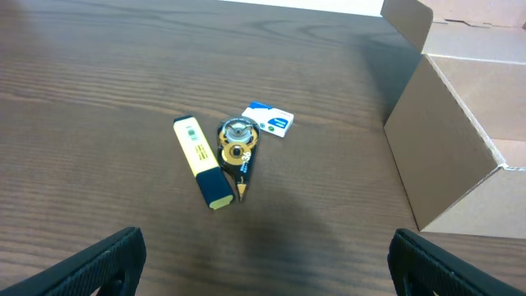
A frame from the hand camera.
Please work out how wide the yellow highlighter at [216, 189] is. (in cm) That'd be about 2.4cm.
